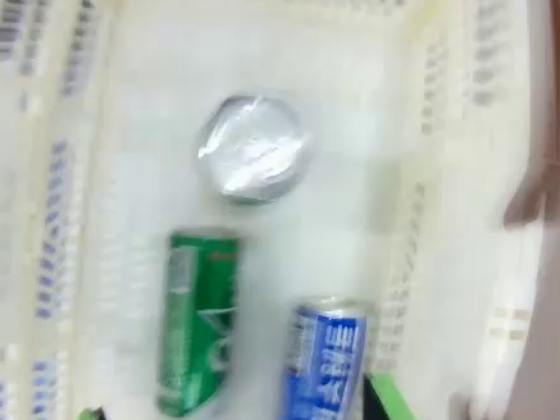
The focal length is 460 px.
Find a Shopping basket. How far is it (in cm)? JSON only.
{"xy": [3, 268], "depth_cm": 24.3}
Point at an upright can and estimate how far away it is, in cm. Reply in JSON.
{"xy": [254, 150], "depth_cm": 20.4}
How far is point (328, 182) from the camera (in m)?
0.33
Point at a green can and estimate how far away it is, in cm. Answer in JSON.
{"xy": [196, 323], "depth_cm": 30.0}
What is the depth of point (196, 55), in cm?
32.4
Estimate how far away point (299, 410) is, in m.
0.30
